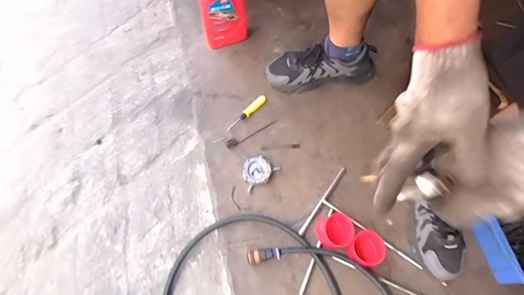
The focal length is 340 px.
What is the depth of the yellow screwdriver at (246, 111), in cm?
86.4
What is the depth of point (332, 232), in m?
0.700
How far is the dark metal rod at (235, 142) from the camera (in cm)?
84.7
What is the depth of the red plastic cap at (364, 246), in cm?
71.2
